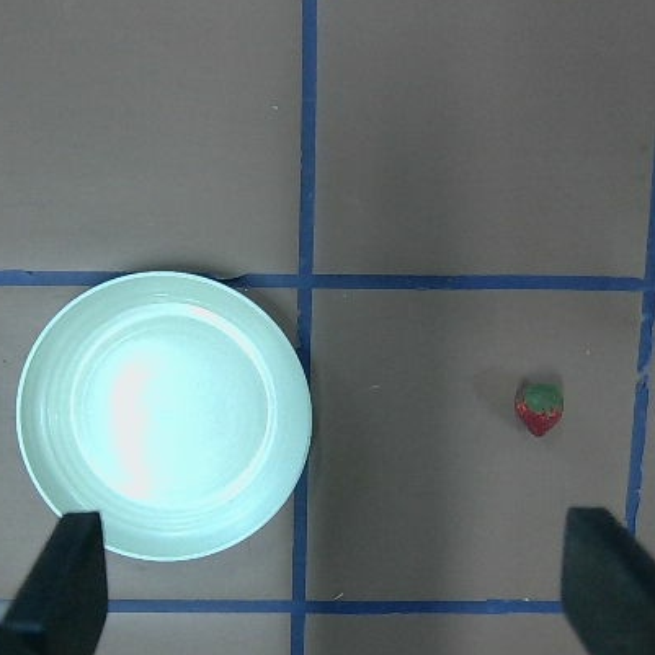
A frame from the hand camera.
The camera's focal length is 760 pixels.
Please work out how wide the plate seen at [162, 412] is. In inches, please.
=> 7.7
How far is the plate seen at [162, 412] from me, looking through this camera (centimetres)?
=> 52.7
